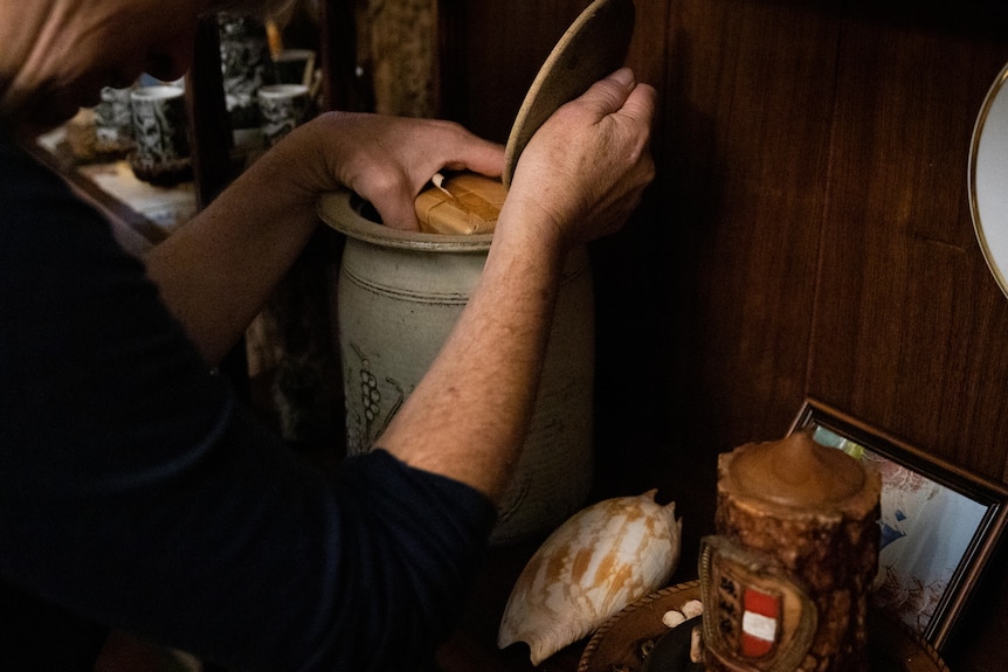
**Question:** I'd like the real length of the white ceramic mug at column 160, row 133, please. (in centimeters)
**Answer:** 10.3 cm

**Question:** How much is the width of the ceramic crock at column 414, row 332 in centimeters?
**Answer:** 22.9 cm

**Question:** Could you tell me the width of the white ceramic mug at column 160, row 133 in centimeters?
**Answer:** 5.9 cm

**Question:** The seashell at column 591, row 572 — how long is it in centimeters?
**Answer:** 16.6 cm

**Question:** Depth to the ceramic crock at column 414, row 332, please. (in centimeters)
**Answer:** 119.5 cm

